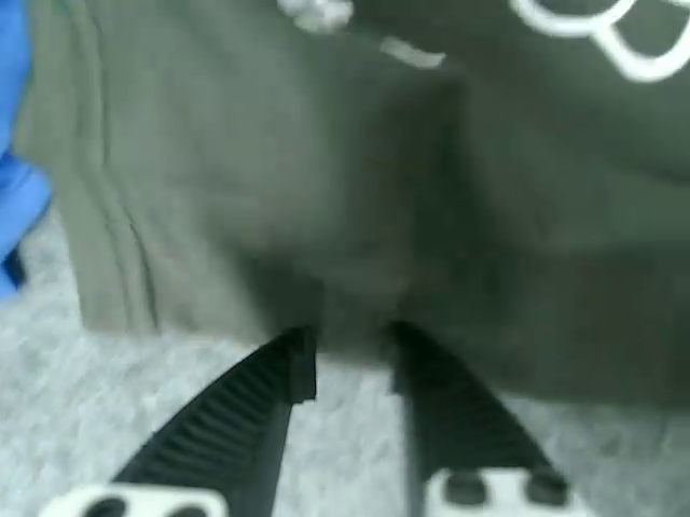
> What is the depth value of pixel <318, 103>?
A: 24.2 centimetres B: 11.8 centimetres
B
> What is the depth value of pixel <477, 111>?
A: 24.1 centimetres B: 11.7 centimetres C: 5.7 centimetres
B
> What is the depth value of pixel <184, 178>?
A: 18.7 centimetres B: 5.5 centimetres C: 8.3 centimetres D: 12.5 centimetres
D
> What is the depth value of pixel <587, 47>?
A: 11.1 centimetres B: 7.3 centimetres
A
> What is the depth value of pixel <149, 495>?
A: 7.3 centimetres B: 10.4 centimetres C: 3.6 centimetres D: 5.2 centimetres
A
> What is the depth value of pixel <473, 456>?
A: 14.1 centimetres B: 23.7 centimetres C: 8.4 centimetres
C
